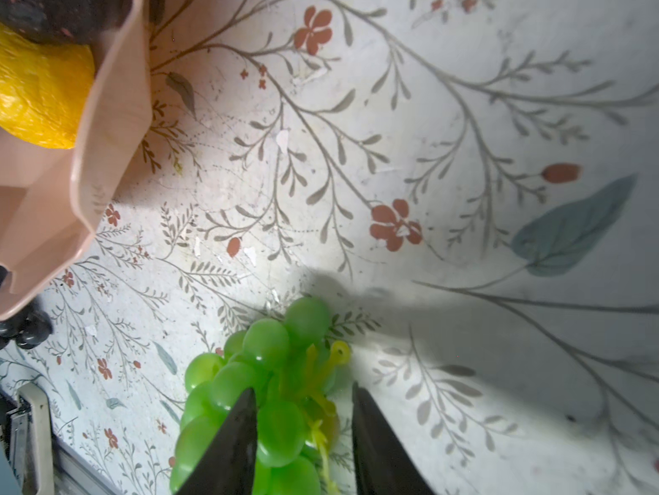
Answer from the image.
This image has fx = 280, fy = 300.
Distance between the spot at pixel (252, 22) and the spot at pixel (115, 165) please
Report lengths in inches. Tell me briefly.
It's about 3.1 in.
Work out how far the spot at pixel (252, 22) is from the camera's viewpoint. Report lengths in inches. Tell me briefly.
The camera is 4.5 in from the spot at pixel (252, 22).
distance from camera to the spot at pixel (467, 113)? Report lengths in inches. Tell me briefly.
Roughly 3.7 in from the viewpoint.
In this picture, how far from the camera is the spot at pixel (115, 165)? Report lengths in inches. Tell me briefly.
About 3.8 in.
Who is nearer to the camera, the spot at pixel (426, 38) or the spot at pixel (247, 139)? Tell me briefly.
Going with the spot at pixel (426, 38).
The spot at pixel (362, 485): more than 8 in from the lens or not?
Nope.
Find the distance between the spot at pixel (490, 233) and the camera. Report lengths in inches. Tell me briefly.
Close to 3.9 in.
